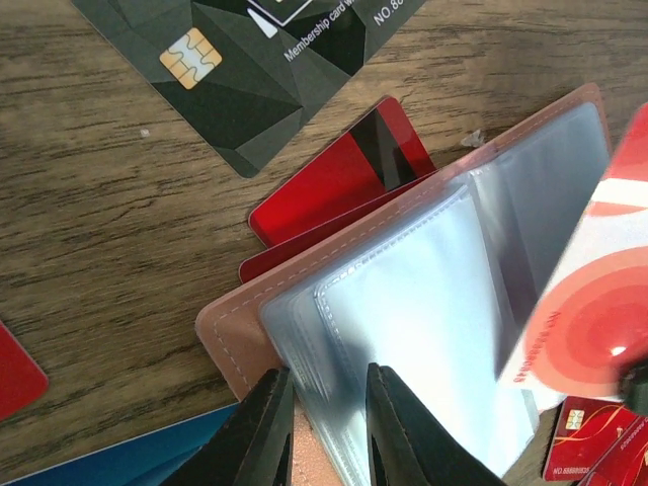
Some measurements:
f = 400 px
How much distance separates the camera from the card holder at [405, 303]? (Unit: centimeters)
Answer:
~10.0 centimeters
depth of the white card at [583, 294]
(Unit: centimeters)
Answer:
~10.6 centimeters
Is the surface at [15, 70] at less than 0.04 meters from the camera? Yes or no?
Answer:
No
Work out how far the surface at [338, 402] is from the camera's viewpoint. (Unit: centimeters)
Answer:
~9.6 centimeters
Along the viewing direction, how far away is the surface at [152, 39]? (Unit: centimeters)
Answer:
~8.1 centimeters
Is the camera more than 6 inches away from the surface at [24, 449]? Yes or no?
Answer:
No
